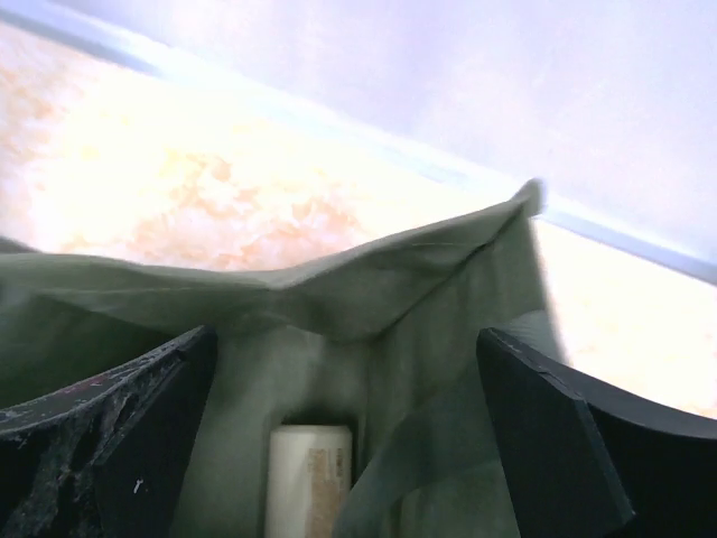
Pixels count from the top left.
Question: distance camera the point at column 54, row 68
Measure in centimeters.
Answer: Approx. 48.7 centimeters

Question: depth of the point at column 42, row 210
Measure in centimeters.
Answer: Approx. 43.4 centimeters

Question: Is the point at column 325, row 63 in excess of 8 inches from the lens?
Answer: Yes

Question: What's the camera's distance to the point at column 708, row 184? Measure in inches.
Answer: Approx. 17.0 inches

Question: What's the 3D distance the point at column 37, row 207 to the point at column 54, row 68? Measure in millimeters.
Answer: Approx. 174 millimeters

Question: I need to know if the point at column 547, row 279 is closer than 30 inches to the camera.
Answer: Yes

